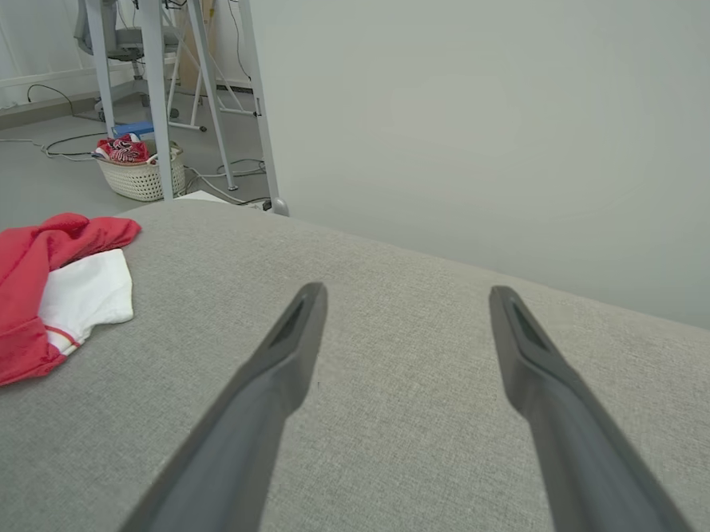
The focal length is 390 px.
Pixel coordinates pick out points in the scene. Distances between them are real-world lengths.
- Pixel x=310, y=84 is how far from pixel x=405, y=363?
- I get 22.3 inches.
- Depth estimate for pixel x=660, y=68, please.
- It's roughly 15.9 inches from the lens.
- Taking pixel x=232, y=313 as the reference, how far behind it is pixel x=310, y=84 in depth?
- Pixel x=310, y=84 is 12.7 inches farther back.
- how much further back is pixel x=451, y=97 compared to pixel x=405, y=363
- Pixel x=451, y=97 is 9.9 inches farther back.
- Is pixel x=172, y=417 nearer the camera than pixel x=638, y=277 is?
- yes
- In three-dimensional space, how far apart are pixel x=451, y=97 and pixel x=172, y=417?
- ~20.6 inches
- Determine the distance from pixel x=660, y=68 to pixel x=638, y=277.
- Around 11.1 inches.
